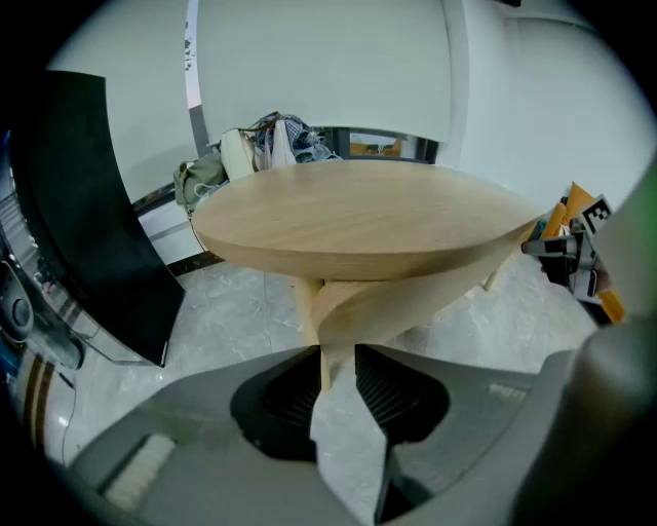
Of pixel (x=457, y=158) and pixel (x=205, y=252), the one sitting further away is pixel (x=457, y=158).
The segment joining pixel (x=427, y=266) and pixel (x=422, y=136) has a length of 53.0 inches.
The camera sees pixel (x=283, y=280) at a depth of 26.2 inches.
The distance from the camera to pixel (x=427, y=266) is 2.8 inches.
